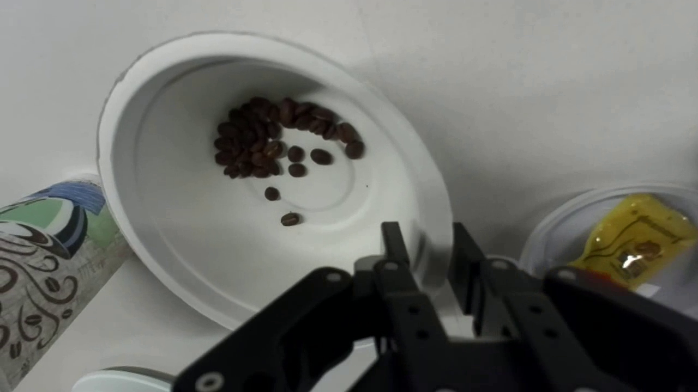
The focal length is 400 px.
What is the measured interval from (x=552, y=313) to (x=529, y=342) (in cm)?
1.4

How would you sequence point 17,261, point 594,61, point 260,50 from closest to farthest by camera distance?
point 260,50 → point 594,61 → point 17,261

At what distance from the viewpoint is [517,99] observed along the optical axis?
16.3 cm

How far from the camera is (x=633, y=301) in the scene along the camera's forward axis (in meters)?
0.107

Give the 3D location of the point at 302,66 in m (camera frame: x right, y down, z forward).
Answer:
(-0.016, -0.042, 0.128)

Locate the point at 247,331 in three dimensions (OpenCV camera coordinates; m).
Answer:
(-0.025, 0.032, 0.096)

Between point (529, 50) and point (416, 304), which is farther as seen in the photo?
point (529, 50)

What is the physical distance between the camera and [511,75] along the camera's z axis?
159 millimetres

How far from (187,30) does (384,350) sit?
0.535 feet

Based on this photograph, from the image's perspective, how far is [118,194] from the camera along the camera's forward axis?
180 millimetres

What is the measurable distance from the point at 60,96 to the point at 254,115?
120 mm

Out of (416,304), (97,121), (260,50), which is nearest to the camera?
(416,304)

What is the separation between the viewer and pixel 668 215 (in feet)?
0.559

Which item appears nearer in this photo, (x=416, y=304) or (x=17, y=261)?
(x=416, y=304)

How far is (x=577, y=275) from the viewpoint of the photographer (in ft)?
0.390

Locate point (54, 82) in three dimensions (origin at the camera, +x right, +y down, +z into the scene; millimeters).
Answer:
(-161, -64, 218)

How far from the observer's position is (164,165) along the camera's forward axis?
192 mm

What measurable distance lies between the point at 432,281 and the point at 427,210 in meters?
0.033

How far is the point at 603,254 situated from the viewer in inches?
7.22

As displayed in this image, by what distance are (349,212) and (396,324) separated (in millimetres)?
125

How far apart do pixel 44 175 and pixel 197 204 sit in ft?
0.432

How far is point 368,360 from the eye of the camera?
285 mm

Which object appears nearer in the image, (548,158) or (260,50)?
(260,50)
